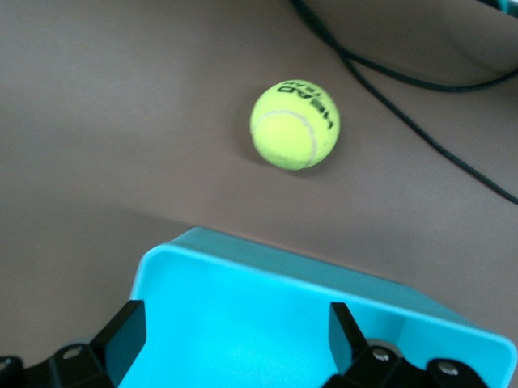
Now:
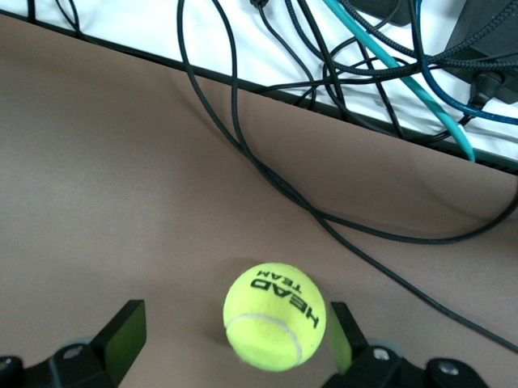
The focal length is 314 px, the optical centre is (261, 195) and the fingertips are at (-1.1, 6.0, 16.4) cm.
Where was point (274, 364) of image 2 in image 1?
[292, 155]
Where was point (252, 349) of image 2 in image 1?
[273, 141]
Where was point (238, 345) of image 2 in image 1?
[261, 141]
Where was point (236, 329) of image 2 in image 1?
[262, 126]
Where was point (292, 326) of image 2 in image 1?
[311, 122]
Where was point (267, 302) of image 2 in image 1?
[291, 101]
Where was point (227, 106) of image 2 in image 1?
out of view
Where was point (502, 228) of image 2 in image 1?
[513, 82]
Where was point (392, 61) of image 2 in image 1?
out of view
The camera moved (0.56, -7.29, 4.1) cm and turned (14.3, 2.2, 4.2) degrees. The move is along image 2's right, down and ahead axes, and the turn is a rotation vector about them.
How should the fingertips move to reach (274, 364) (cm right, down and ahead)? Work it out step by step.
Same point in image 1: (292, 155)
Lens distortion: small
With the camera's turn undone = (292, 155) rotated by (-14.3, -2.2, -4.2) degrees = (280, 232)
Disparity in y = 232 - 364 = -132 px
Pixels from centre = 232 - 195 = 37 px
Depth = (focal length · move down - pixels from centre · move ahead) / disparity = (314 · (-7.29) - 37 · 4.1) / (-132) = (-2289.06 - 151.7) / (-132) = -2440.76 / (-132) = 18.5 cm
Right of the camera = (x - centre x) · depth / focal length = (274 - 261) · 18.5 / 314 = 0.8 cm
Down from the camera = (y - centre y) · depth / focal length = (364 - 195) · 18.5 / 314 = 10.0 cm
From the fingertips = (right, down, depth) - fingertips = (0.8, 10.0, 18.5) - (-1.1, 6.0, 16.4) = (1.9, 4.0, 2.1) cm
If I closed now, would that point be between the fingertips? no
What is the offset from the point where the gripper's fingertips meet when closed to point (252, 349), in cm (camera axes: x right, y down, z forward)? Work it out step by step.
Same point in image 1: (273, 141)
Lens distortion: small
With the camera's turn undone = (273, 141) rotated by (-14.3, -2.2, -4.2) degrees = (260, 220)
Disparity in y = 220 - 349 = -129 px
Pixels from centre = 220 - 195 = 25 px
Depth = (focal length · move down - pixels from centre · move ahead) / disparity = (314 · (-7.29) - 25 · 4.1) / (-129) = (-2289.06 - 102.5) / (-129) = -2391.56 / (-129) = 18.5 cm
Right of the camera = (x - centre x) · depth / focal length = (252 - 261) · 18.5 / 314 = -0.5 cm
Down from the camera = (y - centre y) · depth / focal length = (349 - 195) · 18.5 / 314 = 9.1 cm
From the fingertips = (right, down, depth) - fingertips = (-0.5, 9.1, 18.5) - (-1.1, 6.0, 16.4) = (0.6, 3.1, 2.1) cm
If I closed now, would that point be between the fingertips? no
